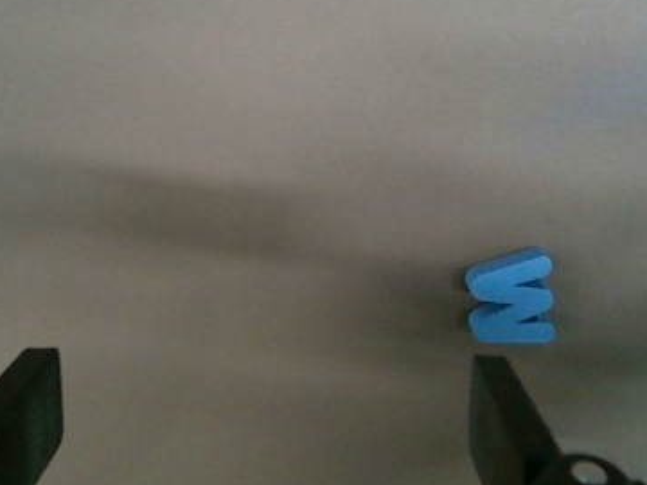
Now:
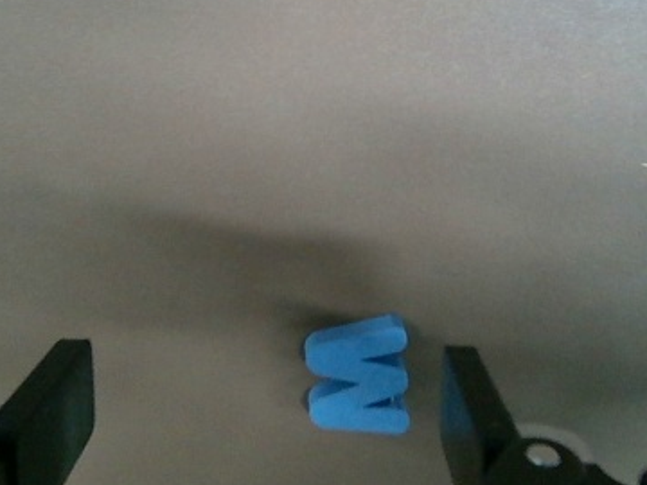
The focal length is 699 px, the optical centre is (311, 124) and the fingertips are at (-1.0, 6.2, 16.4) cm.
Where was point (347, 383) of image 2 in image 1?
[504, 305]
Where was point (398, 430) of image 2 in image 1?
[545, 339]
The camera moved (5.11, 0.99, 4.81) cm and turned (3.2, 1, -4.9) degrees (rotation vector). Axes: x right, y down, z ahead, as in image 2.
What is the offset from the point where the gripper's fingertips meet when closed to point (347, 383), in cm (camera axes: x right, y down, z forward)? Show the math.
Match in image 1: (504, 305)
Lens distortion: small
Without the rotation = (504, 305) rotated by (-3.2, -1, 4.9) degrees = (476, 362)
Disparity in x = 476 − 347 = 129 px
Pixels from centre = 476 − 311 = 165 px
Depth = (focal length × move right − pixels from centre × move ahead) / disparity = (699 × 5.11 − 165 × 4.81) / 129 = (3571.89 − 793.65) / 129 = 2778.24 / 129 = 21.5 cm
Right of the camera = (x − centre x) × depth / focal length = (347 − 311) × 21.5 / 699 = 1.1 cm
Down from the camera = (y − centre y) × depth / focal length = (383 − 124) × 21.5 / 699 = 8.0 cm
From the fingertips = (right, down, depth) − fingertips = (1.1, 8.0, 21.5) − (-1.0, 6.2, 16.4) = (2.1, 1.8, 5.1) cm
Between the fingers? no
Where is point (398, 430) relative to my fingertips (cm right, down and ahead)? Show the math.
Match in image 1: (545, 339)
Lens distortion: small
Without the rotation = (545, 339) rotated by (-3.2, -1, 4.9) degrees = (515, 400)
Disparity in x = 515 − 398 = 117 px
Pixels from centre = 515 − 311 = 204 px
Depth = (focal length × move right − pixels from centre × move ahead) / disparity = (699 × 5.11 − 204 × 4.81) / 117 = (3571.89 − 981.24) / 117 = 2590.65 / 117 = 22.1 cm
Right of the camera = (x − centre x) × depth / focal length = (398 − 311) × 22.1 / 699 = 2.8 cm
Down from the camera = (y − centre y) × depth / focal length = (430 − 124) × 22.1 / 699 = 9.7 cm
From the fingertips = (right, down, depth) − fingertips = (2.8, 9.7, 22.1) − (-1.0, 6.2, 16.4) = (3.8, 3.5, 5.7) cm
Between the fingers? no
